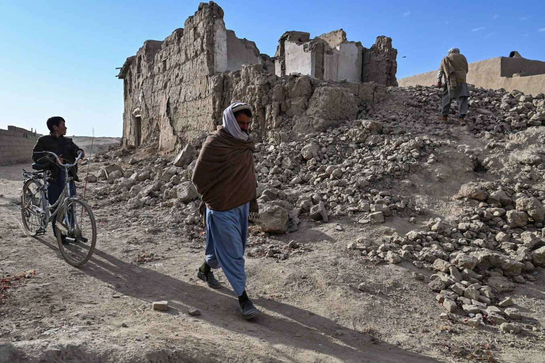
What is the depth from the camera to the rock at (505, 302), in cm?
281.8
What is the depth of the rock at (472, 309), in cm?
269.7
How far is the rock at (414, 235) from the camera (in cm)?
367.2
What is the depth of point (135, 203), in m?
5.703
